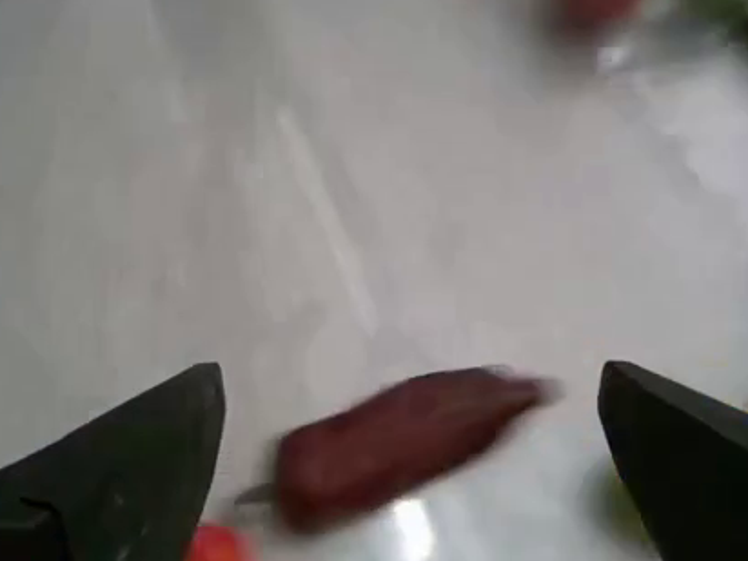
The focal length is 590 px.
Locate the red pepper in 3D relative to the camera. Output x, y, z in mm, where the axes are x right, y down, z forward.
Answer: 0, 62, 220
